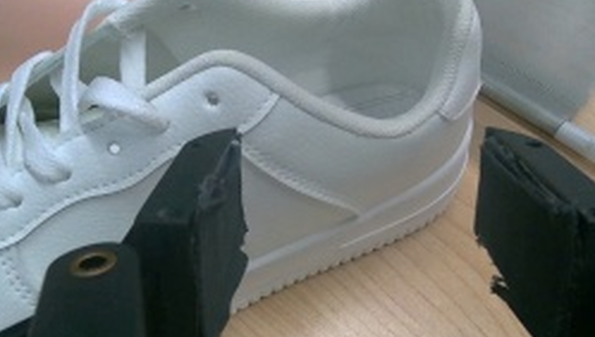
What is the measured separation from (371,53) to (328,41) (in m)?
0.020

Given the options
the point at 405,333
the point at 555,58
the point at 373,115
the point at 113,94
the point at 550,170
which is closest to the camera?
the point at 550,170

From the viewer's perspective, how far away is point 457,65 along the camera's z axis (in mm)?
171

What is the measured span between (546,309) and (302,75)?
165mm

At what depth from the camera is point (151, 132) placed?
0.484ft

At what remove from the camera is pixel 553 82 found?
28.2cm

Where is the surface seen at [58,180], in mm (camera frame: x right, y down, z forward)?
(-68, 3, 150)

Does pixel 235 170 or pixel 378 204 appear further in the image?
pixel 378 204

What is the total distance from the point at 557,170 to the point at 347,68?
0.509 ft

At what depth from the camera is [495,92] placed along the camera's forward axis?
0.893 feet

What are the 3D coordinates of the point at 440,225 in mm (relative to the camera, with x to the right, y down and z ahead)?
(64, 25, 230)

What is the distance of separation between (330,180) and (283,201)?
0.017 meters

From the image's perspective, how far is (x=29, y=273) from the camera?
0.506 ft

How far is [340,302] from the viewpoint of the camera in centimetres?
20.9

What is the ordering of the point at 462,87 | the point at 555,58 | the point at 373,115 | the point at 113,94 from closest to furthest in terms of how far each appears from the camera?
the point at 113,94
the point at 462,87
the point at 373,115
the point at 555,58

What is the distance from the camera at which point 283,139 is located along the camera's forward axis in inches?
6.05

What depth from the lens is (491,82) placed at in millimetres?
276

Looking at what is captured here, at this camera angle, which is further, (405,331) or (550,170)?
(405,331)

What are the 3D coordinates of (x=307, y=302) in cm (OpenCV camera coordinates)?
(0.4, 5.3, 20.9)

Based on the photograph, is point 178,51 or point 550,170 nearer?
point 550,170

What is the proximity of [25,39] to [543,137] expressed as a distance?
0.256 m

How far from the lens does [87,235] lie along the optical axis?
15.4cm

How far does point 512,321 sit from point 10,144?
0.621 ft
